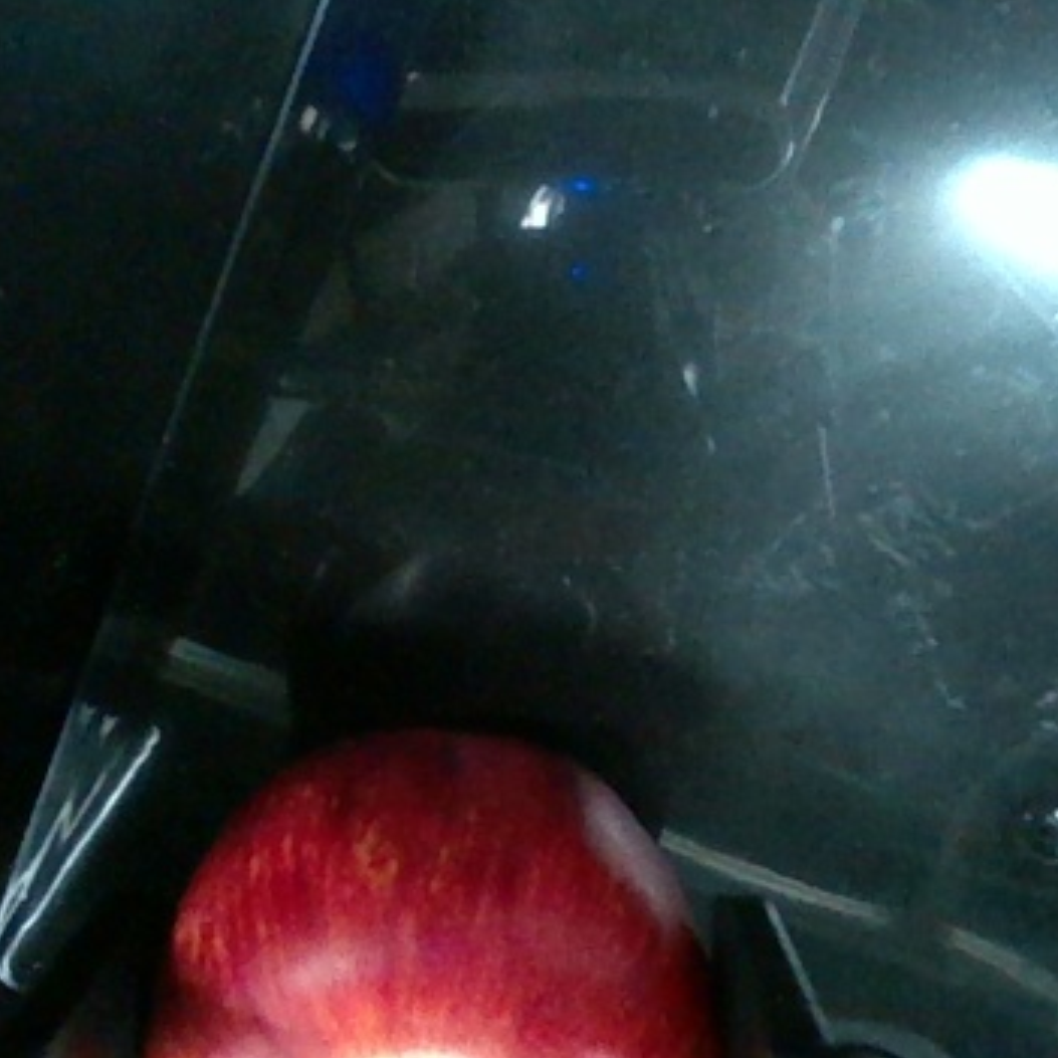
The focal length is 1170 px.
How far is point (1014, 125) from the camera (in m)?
0.147
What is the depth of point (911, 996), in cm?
19.2
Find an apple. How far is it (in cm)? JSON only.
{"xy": [429, 1032], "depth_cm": 12.1}
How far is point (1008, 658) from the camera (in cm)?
17.1
